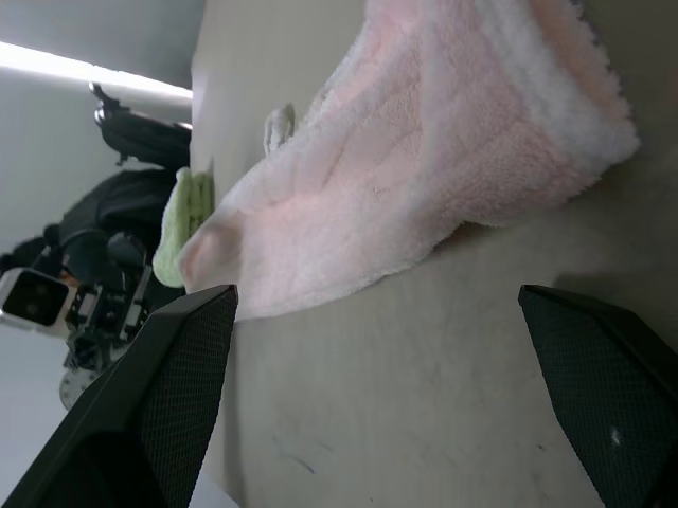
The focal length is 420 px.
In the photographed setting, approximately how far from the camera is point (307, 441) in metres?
0.230

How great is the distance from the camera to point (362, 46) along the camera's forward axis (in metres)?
0.169

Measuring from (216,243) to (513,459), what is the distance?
0.962ft

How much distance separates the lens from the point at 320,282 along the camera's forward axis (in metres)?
0.205

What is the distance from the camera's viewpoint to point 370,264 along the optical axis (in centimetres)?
16.8

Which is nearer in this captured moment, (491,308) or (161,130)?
(491,308)

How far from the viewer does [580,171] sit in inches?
3.33

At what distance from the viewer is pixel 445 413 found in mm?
136

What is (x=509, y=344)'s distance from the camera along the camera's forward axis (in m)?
0.114

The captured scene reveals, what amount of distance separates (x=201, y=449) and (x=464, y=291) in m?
0.087

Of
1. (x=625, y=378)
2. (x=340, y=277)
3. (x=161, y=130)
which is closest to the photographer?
(x=625, y=378)

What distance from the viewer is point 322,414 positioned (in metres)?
0.215

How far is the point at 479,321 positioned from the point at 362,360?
71 millimetres

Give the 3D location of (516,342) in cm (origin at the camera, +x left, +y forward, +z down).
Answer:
(-4.9, 11.2, 2.4)

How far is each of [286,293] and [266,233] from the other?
0.174ft

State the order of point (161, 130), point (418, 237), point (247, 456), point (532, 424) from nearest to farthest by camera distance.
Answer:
point (532, 424) → point (418, 237) → point (247, 456) → point (161, 130)

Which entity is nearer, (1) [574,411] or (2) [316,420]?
(1) [574,411]

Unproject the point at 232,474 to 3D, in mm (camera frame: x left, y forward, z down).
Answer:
(92, 373, 199)

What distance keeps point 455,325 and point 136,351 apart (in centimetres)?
9.7

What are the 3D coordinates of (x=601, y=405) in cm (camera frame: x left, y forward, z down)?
(-4.6, 7.2, 2.7)

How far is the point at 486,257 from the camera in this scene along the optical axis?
119 millimetres

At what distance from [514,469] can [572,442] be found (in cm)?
3.6

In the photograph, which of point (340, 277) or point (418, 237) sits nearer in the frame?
point (418, 237)
